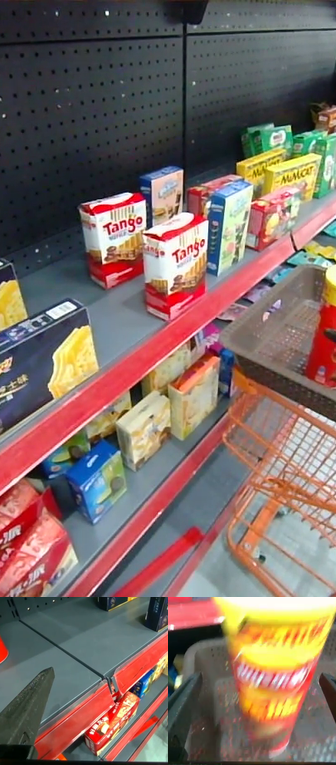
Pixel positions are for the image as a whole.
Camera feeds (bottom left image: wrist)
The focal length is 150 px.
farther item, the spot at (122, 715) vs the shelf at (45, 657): spot at (122, 715)
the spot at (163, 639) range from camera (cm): 31
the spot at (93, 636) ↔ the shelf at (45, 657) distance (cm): 11
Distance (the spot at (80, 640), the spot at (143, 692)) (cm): 48
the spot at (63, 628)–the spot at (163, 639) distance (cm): 22
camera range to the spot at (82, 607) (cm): 42
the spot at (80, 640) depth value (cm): 31
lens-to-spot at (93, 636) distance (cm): 32
